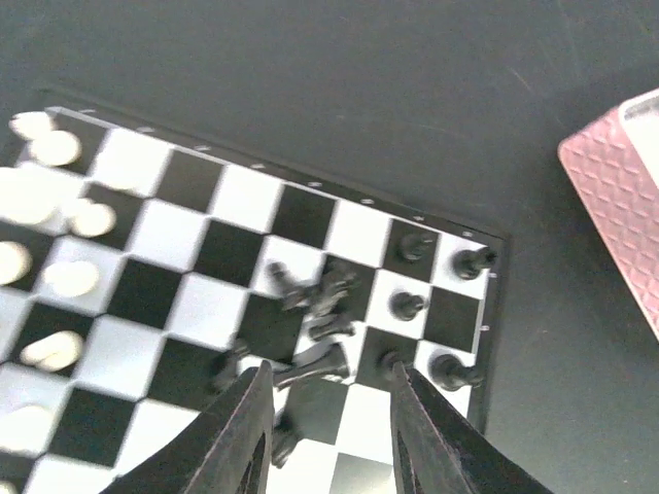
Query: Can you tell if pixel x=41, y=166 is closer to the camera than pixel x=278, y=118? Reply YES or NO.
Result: YES
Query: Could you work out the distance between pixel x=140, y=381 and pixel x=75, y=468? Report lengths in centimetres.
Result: 4.3 cm
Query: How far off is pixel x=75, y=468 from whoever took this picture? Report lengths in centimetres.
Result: 17.5 cm
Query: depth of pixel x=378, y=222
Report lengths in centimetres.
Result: 23.0 cm
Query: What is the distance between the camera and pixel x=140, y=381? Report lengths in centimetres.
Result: 18.8 cm
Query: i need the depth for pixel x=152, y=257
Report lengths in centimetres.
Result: 20.2 cm
